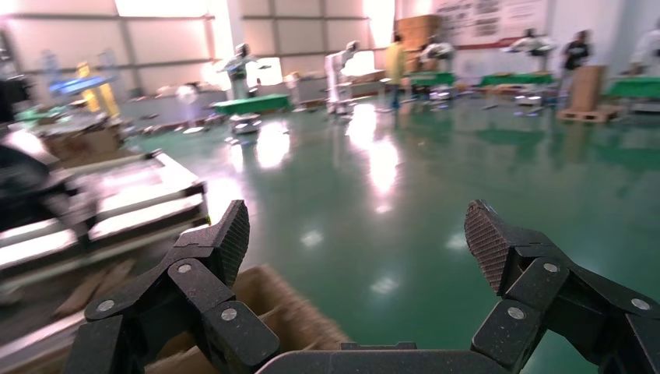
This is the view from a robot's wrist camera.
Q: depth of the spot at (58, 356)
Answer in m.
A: 0.401 metres
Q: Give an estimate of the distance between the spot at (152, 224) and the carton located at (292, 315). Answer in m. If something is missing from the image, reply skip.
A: 0.785 metres
